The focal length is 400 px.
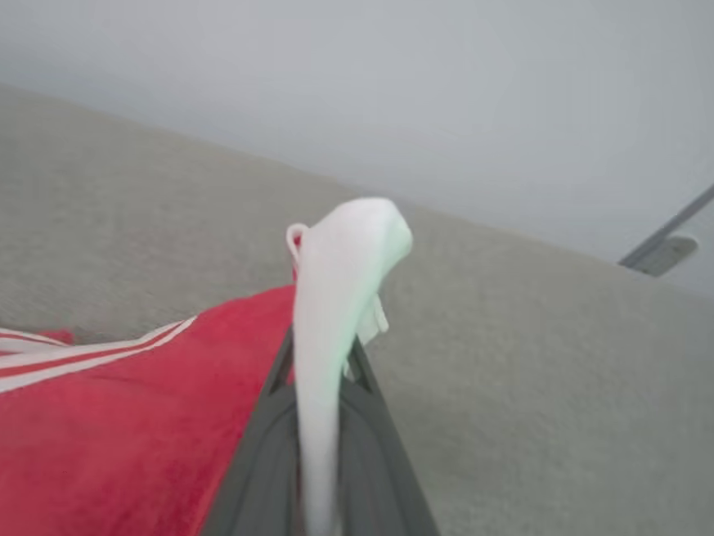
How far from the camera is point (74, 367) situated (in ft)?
0.650

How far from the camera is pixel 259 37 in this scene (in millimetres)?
361

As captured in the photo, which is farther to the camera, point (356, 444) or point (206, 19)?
point (206, 19)

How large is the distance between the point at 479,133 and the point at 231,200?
253 mm

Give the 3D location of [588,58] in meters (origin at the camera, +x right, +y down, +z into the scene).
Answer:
(0.187, -0.170, 0.343)

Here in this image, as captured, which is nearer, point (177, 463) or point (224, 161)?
point (177, 463)

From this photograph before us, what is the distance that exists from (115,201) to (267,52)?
0.201m

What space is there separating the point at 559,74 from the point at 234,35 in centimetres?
28.9

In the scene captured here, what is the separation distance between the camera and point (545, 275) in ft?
1.129

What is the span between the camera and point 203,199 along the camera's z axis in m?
0.308

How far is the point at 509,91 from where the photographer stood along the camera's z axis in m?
0.374

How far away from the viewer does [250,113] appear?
43.0 centimetres

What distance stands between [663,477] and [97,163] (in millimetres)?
454

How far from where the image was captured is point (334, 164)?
46.9cm

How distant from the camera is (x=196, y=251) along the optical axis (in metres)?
0.276

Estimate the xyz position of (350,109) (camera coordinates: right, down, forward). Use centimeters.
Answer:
(-0.7, -16.1, 41.1)

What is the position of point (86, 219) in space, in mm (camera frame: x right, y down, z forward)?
(-196, -35, 272)

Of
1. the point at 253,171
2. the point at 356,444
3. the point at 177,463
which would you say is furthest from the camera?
the point at 253,171

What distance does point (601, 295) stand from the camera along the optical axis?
13.69 inches

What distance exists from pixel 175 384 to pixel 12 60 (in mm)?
470

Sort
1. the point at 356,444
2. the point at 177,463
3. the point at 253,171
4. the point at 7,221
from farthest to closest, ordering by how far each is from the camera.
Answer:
the point at 253,171 > the point at 7,221 > the point at 177,463 > the point at 356,444

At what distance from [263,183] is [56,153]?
0.572 feet

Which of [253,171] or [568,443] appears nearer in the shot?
[568,443]
